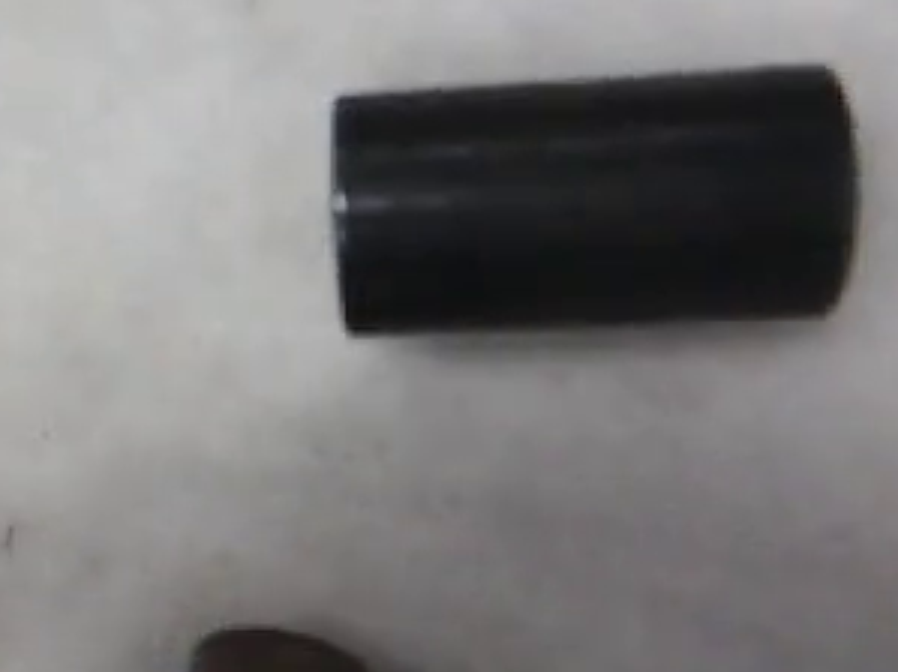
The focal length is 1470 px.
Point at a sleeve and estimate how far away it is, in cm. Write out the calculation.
Location: (596, 196)
Edge pixels: (331, 210), (857, 190)
Span in pixels = sqrt((857 - 331)^2 + (210 - 190)^2) = 526 px
Actual span: about 3.5 cm
Depth = focal length * actual span / span in pixels = 1470 * 3.5 / 526 = 9.8 cm
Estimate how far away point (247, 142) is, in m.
0.115
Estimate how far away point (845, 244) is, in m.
0.100
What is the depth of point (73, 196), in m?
0.117
